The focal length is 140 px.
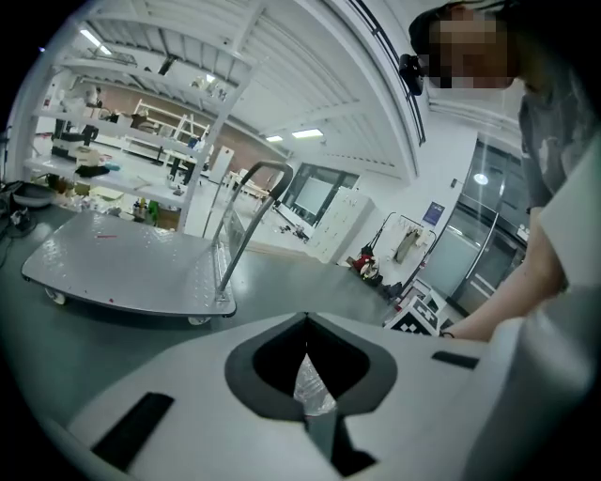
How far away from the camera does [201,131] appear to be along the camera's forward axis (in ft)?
12.437

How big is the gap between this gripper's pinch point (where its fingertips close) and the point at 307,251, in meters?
3.434

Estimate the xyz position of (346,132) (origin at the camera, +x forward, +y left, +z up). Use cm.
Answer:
(266.4, -97.7, 245.0)

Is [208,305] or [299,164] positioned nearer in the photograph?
[208,305]

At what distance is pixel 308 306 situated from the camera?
1207mm

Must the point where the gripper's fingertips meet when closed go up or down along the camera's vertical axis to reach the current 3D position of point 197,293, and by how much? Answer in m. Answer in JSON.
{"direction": "down", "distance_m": 0.191}

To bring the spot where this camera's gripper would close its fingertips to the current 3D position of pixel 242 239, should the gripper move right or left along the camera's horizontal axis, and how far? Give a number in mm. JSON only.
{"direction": "left", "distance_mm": 242}

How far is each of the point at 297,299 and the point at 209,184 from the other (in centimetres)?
539.3

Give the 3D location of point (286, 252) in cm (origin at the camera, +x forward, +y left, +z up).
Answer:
(248.8, 29.3, -18.9)

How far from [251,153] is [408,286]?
662.3cm

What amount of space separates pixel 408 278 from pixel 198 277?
3.101 meters

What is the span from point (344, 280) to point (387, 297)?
41.89 inches

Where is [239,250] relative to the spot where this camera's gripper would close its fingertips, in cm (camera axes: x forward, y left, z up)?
(41.4, 25.5, 1.9)

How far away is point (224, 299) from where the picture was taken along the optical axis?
0.611 meters

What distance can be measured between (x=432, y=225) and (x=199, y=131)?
7.586 m

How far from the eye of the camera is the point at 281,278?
54.81 inches

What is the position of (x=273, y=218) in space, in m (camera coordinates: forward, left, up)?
(4.725, 1.011, 0.790)

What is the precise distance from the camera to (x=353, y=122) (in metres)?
2.215

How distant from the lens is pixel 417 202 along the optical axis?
2492 mm

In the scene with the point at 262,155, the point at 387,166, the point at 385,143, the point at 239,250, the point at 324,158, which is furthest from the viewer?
the point at 262,155

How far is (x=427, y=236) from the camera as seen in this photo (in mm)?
2166

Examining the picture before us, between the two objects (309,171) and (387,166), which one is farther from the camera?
(309,171)

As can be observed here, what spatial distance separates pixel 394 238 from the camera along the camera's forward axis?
2.462 meters

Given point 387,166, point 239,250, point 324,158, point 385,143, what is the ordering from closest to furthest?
point 239,250
point 385,143
point 387,166
point 324,158

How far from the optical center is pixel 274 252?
2224 mm

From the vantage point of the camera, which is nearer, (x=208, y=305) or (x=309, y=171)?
(x=208, y=305)

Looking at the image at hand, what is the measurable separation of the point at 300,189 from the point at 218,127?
4655 millimetres
